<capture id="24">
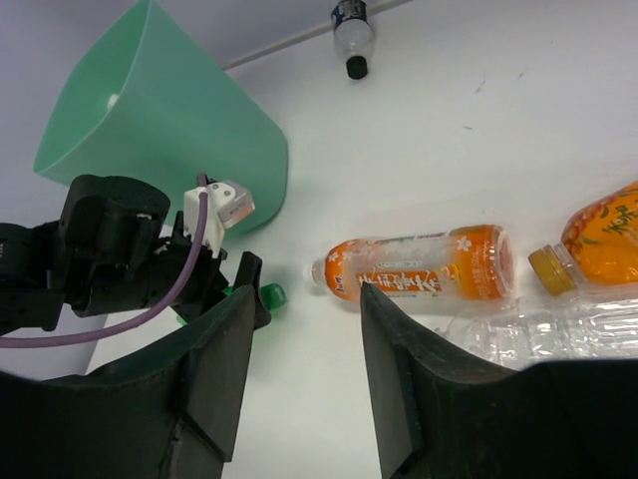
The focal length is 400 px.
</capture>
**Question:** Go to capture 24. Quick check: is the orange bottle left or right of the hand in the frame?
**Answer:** Right.

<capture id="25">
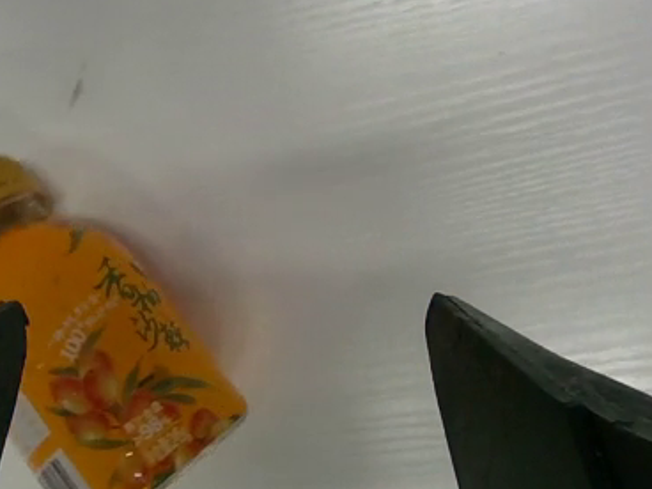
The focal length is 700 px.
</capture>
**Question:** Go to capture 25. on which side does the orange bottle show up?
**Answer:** Left.

